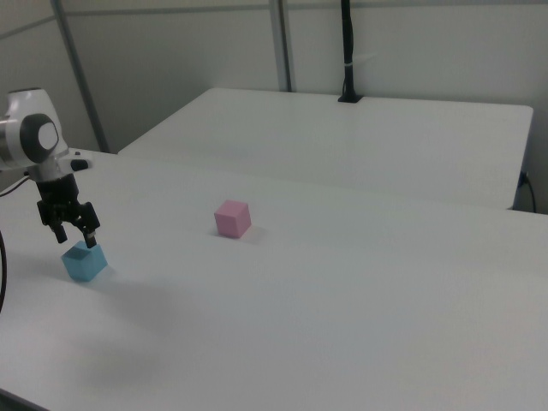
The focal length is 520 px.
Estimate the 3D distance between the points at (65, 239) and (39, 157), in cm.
28.5
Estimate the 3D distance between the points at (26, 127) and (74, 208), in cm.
22.2
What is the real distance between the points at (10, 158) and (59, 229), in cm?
27.2
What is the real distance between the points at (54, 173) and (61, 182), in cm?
2.7
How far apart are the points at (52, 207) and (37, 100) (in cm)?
24.5
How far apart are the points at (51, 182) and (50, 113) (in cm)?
14.8
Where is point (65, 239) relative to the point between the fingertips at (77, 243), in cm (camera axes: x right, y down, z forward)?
-3.6, -0.8, 2.3
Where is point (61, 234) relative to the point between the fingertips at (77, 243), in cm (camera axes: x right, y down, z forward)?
-4.1, -2.0, 1.2
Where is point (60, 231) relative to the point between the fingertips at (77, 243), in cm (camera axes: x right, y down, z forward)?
-4.2, -2.6, 0.9
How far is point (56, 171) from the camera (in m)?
1.050
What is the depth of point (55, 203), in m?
1.078
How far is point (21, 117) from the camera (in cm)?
94.0
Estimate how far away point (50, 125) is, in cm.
98.2
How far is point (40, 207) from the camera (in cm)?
114.4
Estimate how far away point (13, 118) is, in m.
0.938
